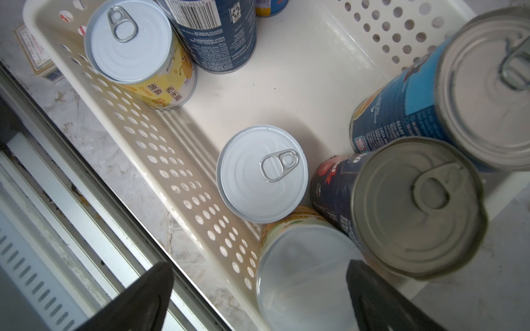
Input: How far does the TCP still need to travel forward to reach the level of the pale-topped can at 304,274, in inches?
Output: 0.6in
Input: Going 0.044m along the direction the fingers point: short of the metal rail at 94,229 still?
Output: yes
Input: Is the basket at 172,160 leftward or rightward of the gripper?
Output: left
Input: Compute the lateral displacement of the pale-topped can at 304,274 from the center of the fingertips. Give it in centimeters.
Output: 2.7cm to the right
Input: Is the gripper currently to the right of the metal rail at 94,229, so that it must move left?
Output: yes
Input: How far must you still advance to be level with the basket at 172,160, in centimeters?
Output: 9.9cm
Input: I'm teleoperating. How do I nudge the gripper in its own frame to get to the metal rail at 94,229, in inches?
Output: 7.7in to the left, 2.8in down, 3.8in forward
